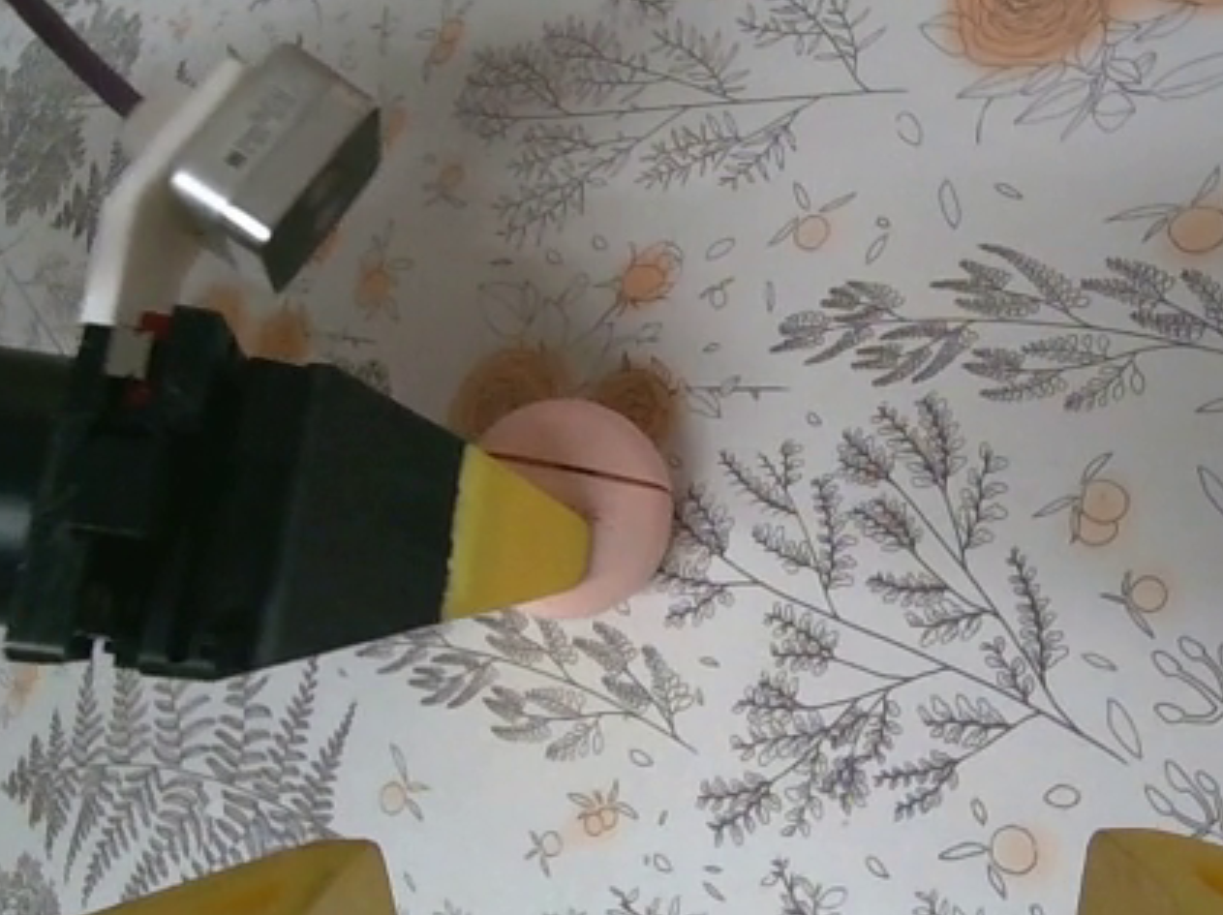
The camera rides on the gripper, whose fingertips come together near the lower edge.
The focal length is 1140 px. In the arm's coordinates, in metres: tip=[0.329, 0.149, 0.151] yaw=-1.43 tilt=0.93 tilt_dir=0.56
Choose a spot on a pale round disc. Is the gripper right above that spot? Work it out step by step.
Pale round disc: pixel (576, 448)
Spot straight below the gripper: (1099, 895)
Offset right in the image ≈ -0.096 m
Offset up in the image ≈ 0.096 m
Image right, in the arm's axes = (cos(yaw), sin(yaw)) = (cos(-1.43), sin(-1.43)) = (0.140, -0.990)
Image up, in the arm's axes = (-sin(yaw), cos(yaw)) = (0.990, 0.140)
Move = offset right × image right + offset up × image up = -0.096 × (0.140, -0.990) + 0.096 × (0.990, 0.140) = (0.082, 0.108) m
Goal = tip + move = (0.329, 0.149) + (0.082, 0.108) = (0.411, 0.257) m
Distance to move = √(0.082² + 0.108²) = 0.136 m
Lined up (within 0.02 m)? 0.136 ≥ 0.02, so no
